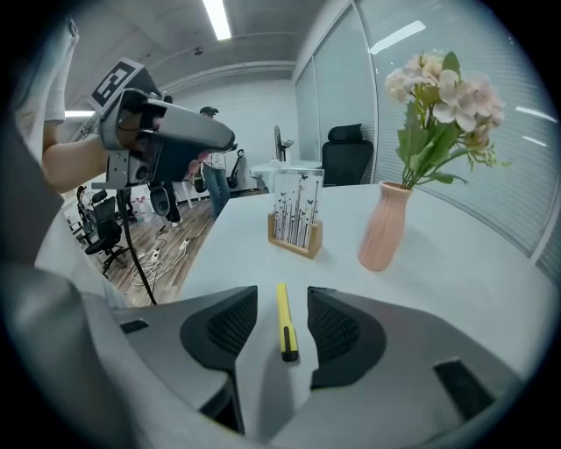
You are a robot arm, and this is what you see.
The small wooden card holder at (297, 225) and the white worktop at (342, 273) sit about 4.3 in from each other.
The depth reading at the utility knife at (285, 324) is 5.0 in.
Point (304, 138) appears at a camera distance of 89.8 in.
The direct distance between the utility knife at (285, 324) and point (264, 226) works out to 9.2 in.
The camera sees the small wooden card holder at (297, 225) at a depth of 9.1 in.
